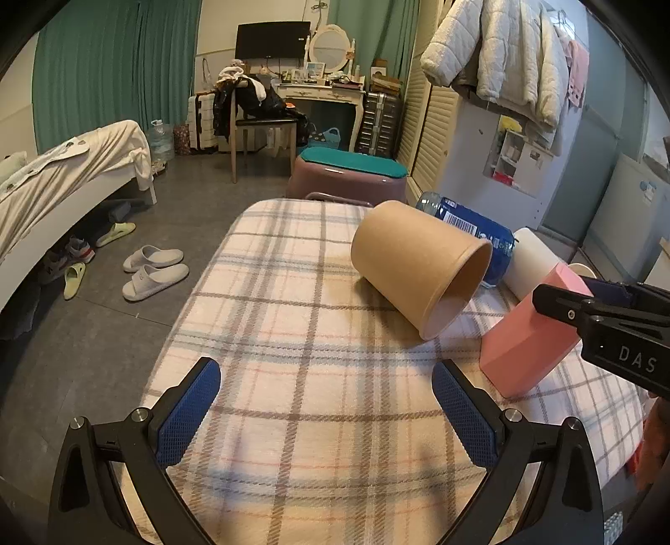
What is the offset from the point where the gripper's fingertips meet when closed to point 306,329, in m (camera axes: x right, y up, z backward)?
(-0.014, 0.004, -0.055)

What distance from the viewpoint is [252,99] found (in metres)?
1.244

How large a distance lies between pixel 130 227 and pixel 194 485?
1473 millimetres

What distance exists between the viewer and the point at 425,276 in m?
0.150

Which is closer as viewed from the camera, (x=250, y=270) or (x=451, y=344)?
(x=451, y=344)

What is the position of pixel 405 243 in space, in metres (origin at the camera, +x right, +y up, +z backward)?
(0.054, 0.029, -0.165)

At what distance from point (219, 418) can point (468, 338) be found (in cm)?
19.9

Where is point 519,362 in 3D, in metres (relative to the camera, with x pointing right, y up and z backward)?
(0.136, -0.053, -0.138)

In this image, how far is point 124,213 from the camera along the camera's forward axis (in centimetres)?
120.9

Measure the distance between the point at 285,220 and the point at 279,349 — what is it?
173 mm

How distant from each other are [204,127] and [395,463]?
275.1 cm

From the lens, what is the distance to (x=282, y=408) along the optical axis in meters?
0.140

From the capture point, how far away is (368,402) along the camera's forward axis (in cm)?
14.9

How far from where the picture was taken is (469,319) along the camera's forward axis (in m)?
0.209

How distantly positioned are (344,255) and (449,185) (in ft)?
3.524

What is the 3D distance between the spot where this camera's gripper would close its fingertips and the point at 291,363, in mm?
43

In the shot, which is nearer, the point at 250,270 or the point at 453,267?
the point at 453,267

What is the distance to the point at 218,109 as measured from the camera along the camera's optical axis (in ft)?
4.283

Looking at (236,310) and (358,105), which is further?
(358,105)

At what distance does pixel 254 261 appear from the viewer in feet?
0.766

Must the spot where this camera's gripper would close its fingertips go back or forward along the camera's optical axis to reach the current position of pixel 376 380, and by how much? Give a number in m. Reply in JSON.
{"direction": "forward", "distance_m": 0.031}

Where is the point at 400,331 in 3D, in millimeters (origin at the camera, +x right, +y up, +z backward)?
(59, -34, -194)

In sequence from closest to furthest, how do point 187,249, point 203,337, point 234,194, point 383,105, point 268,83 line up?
point 203,337, point 187,249, point 234,194, point 383,105, point 268,83

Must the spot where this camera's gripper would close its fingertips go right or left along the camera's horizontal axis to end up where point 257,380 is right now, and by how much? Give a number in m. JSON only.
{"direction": "left", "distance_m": 0.042}

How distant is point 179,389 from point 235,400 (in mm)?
71

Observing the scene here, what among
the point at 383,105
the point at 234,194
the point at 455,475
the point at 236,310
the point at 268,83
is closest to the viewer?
the point at 455,475

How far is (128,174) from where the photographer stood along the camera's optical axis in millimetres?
1011
